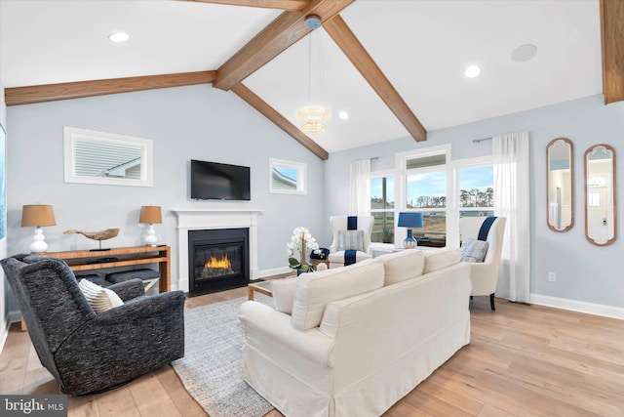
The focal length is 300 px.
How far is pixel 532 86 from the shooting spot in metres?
3.81

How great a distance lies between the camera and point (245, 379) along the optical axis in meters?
2.19

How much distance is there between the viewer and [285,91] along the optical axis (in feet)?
16.7

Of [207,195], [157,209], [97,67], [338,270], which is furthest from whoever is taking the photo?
[207,195]

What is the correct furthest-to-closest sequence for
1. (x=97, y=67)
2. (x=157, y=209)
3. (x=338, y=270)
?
(x=157, y=209)
(x=97, y=67)
(x=338, y=270)

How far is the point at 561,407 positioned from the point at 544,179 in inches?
120

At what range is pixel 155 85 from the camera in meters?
4.29

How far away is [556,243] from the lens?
3963mm

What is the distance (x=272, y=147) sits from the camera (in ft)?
19.5

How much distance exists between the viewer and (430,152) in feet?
17.2

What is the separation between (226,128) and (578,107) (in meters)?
5.02

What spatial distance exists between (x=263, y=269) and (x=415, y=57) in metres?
4.23

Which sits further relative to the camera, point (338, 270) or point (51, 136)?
point (51, 136)

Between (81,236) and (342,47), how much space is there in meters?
4.08

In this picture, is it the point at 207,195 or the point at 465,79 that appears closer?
the point at 465,79

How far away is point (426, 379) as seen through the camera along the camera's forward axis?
2.27 metres

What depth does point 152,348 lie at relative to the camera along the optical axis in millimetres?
2283

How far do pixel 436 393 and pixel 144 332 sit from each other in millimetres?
2120

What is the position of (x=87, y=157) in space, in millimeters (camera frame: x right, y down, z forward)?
(-2935, -662, 3979)

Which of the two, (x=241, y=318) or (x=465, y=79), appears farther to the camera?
(x=465, y=79)

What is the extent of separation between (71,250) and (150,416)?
2868 mm

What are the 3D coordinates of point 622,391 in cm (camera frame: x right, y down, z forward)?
(217, 128, 213)

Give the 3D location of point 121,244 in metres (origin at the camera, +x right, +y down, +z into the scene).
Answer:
(-2.59, 0.49, 4.14)
